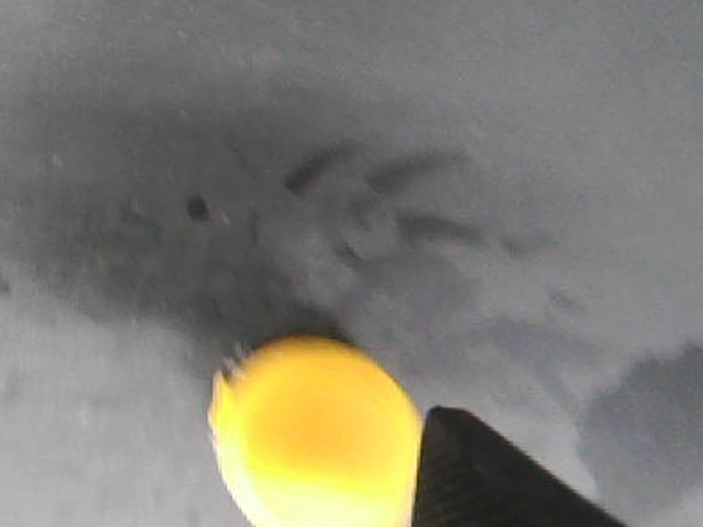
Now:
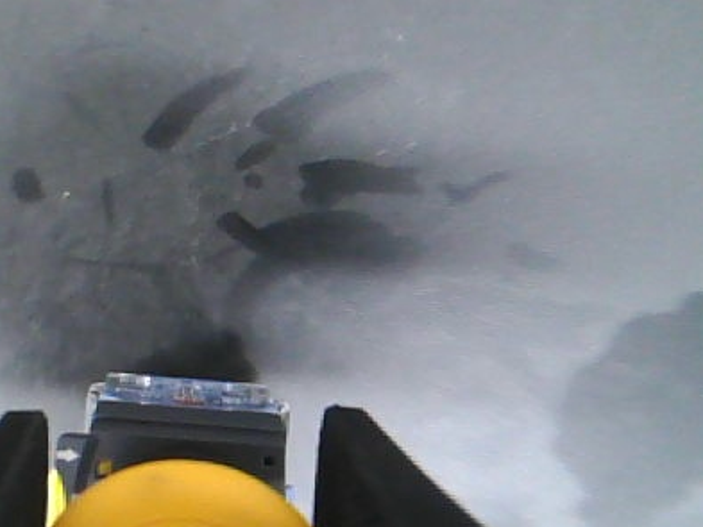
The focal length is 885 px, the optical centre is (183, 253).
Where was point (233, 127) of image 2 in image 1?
[350, 184]
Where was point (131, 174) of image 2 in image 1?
[273, 209]
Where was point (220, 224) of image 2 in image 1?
[335, 252]
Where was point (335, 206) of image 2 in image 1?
[421, 249]
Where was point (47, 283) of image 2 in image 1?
[203, 280]
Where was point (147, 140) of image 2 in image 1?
[287, 186]
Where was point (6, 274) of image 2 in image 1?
[174, 271]
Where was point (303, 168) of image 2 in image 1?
[399, 219]
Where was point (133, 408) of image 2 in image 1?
moved
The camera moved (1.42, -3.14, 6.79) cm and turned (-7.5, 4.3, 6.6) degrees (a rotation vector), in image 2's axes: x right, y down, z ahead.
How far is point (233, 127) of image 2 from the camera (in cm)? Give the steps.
In image 1: (350, 184)
Lens distortion: small
With the camera's turn undone = (350, 184) rotated by (7.5, -4.3, -6.6) degrees = (269, 52)
Parallax in y = 52 - 127 = -75 px
Pixels from centre = 52 - 253 = -201 px
Depth = (focal length * move down - pixels from centre * move ahead) / parallax = (885 * (-3.14) - (-201) * 6.79) / (-75) = (-2778.9 - (-1364.79)) / (-75) = -1414.11 / (-75) = 18.9 cm
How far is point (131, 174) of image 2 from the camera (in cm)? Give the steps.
In image 1: (273, 209)
Lens distortion: small
With the camera's turn undone = (273, 209) rotated by (7.5, -4.3, -6.6) degrees = (195, 86)
Parallax in y = 86 - 174 = -88 px
Pixels from centre = 86 - 253 = -167 px
Depth = (focal length * move down - pixels from centre * move ahead) / parallax = (885 * (-3.14) - (-167) * 6.79) / (-88) = (-2778.9 - (-1133.93)) / (-88) = -1644.97 / (-88) = 18.7 cm
